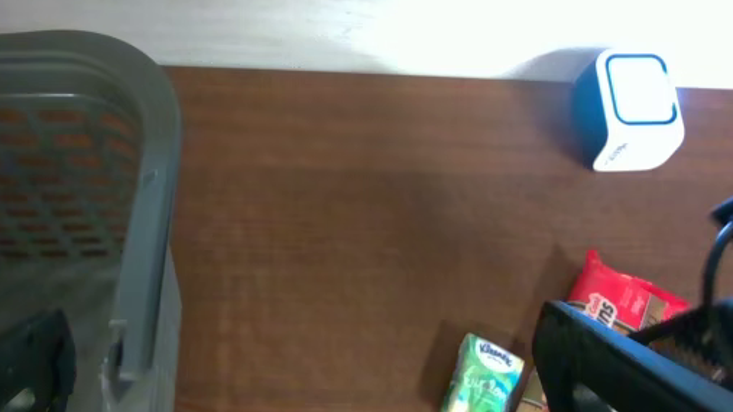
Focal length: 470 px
Query: How far must the arm move sideways so the gripper is aligned with the grey basket at <10, 129> (millimetres)? Answer in a sentence.
Result: Compared with the fingertips, the grey basket at <10, 129> sits off to the side by 177 mm to the left.
Query: What distance separates the grey basket at <10, 129> from the camera (millimetres)? Answer in a sentence.
Result: The z-distance from the camera to the grey basket at <10, 129> is 280 mm.
